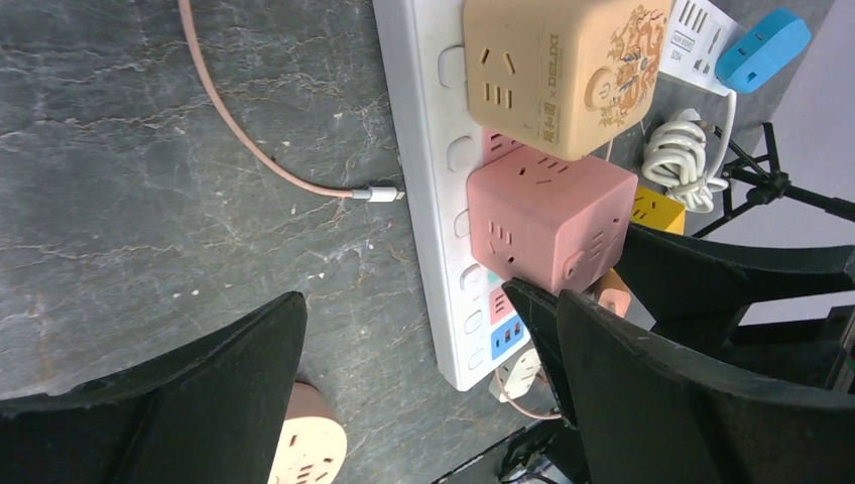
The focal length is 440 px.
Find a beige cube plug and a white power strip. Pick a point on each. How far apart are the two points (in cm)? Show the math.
Beige cube plug: pixel (562, 55), depth ~ 14.2 cm
White power strip: pixel (479, 332), depth ~ 30.0 cm
Gap across the image ~ 12.3 cm
Depth gap = 30.0 - 14.2 = 15.8 cm
Total distance = sqrt(gap across the image**2 + depth gap**2) = sqrt(12.3**2 + 15.8**2) = 20.0 cm
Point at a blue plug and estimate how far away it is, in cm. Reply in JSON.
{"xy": [770, 45], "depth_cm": 31.2}
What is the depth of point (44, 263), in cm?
15.2
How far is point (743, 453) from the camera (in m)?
0.060
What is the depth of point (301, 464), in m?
0.250
